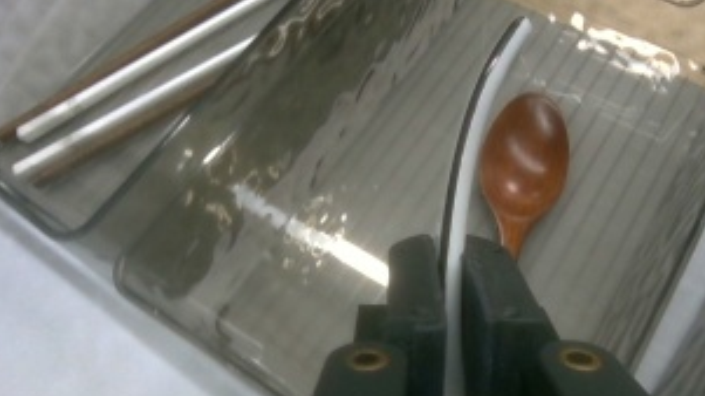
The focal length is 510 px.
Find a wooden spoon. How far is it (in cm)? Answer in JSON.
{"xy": [525, 144], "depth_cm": 22.9}
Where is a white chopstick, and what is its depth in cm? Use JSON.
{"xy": [99, 92], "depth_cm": 28.4}
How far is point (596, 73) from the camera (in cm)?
27.3
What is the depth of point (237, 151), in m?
0.21
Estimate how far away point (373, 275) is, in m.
0.24
